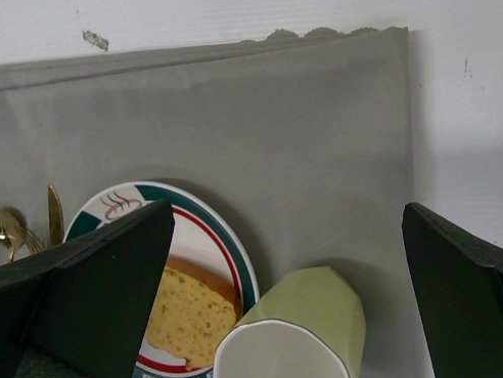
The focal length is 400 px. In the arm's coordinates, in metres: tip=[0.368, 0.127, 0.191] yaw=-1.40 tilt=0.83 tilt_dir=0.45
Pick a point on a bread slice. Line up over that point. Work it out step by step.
Bread slice: pixel (197, 307)
Where the gripper would land: (356, 168)
Error right in the image ≈ -0.123 m
Error up in the image ≈ -0.115 m
Image right, in the arm's axes = (cos(yaw), sin(yaw)) = (cos(-1.40), sin(-1.40)) = (0.170, -0.985)
Image up, in the arm's axes = (-sin(yaw), cos(yaw)) = (0.985, 0.170)
Move = error right * image right + error up * image up = -0.123 * (0.170, -0.985) + (-0.115) * (0.985, 0.170) = (-0.134, 0.102) m
Target = tip + move = (0.368, 0.127) + (-0.134, 0.102) = (0.234, 0.229) m
Distance to move = sqrt((-0.134)^2 + 0.102^2) = 0.168 m
Lined up before moving (within 0.02 m)? 0.168 >= 0.02, so no
